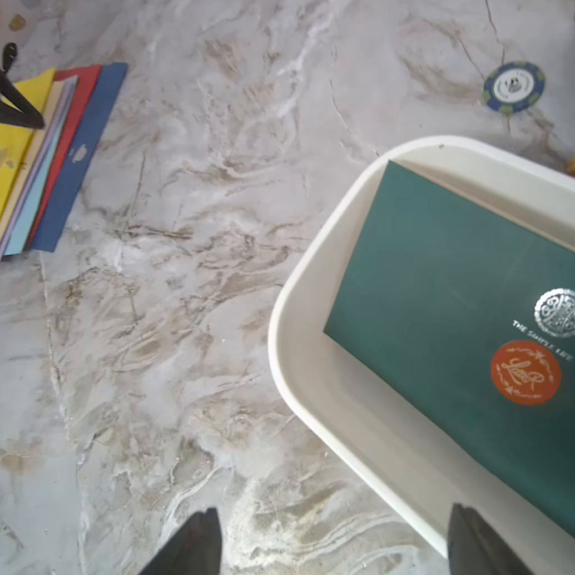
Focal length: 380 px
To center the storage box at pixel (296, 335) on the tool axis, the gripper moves 2.4cm left and 2.0cm down.
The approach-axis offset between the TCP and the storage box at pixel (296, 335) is 13.0cm.
